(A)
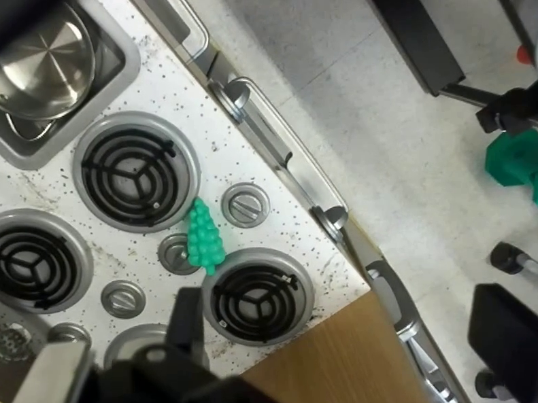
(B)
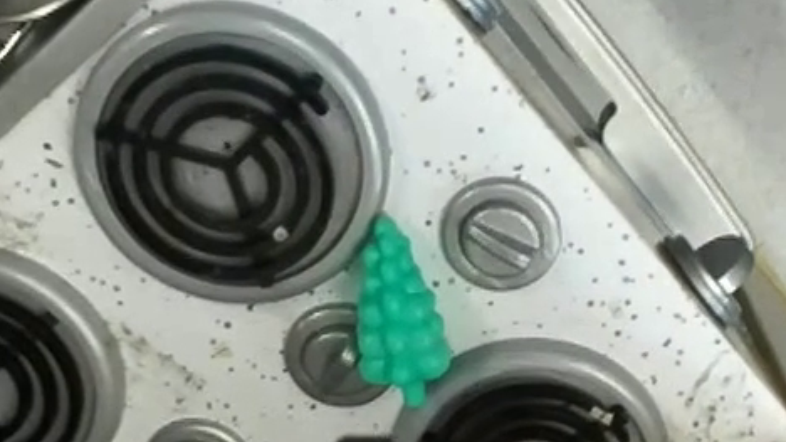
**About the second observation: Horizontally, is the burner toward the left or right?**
left

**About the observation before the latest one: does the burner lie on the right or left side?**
left

